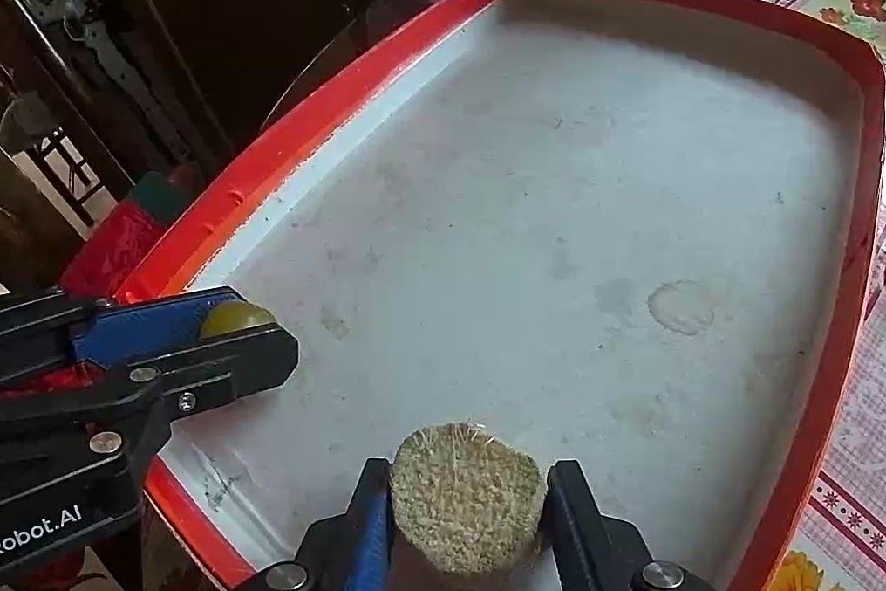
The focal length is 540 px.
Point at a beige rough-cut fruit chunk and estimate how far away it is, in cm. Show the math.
Location: (469, 498)
Endpoints: (394, 460), (537, 546)
Span in pixels = sqrt((537 - 394)**2 + (546 - 460)**2) = 167 px
Actual span ~ 3.4 cm
Distance from the camera = focal length * actual span / span in pixels = 540 * 3.4 / 167 = 11.0 cm
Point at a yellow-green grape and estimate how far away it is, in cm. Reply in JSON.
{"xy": [232, 316], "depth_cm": 14.7}
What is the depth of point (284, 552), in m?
0.134
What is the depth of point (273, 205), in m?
0.202
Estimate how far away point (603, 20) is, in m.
0.243
